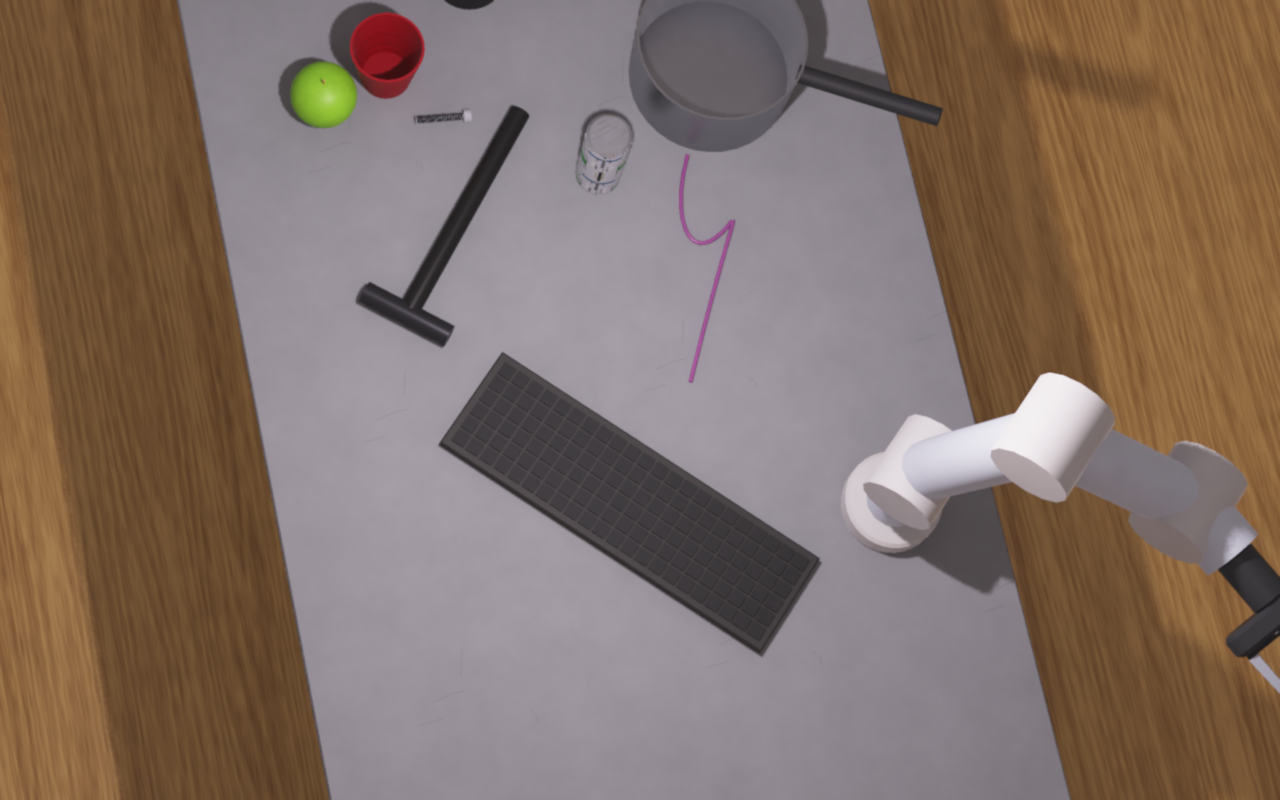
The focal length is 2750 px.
measured distance the keyboard @ column 630, row 502 to the cup @ column 386, row 53: 0.61 m.
measured distance the hammer @ column 447, row 241 to the point at column 398, row 303: 0.09 m.
measured distance the point at column 1127, row 498 to the point at column 569, row 455: 0.69 m.
